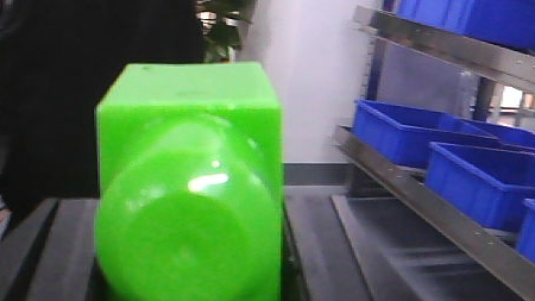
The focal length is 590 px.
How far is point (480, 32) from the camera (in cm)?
192.9
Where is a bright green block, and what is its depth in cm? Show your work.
Pixel: (188, 168)
Edge pixels: (95, 221), (282, 221)
Size in the image = 282 - 95 = 187 px
Physical size ≈ 2.7 cm
Depth = focal length · physical size / size in the image = 590 · 2.7 / 187 = 8.5 cm
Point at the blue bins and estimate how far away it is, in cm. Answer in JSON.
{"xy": [411, 132], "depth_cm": 219.7}
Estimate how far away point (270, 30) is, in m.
2.849
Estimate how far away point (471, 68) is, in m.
1.878
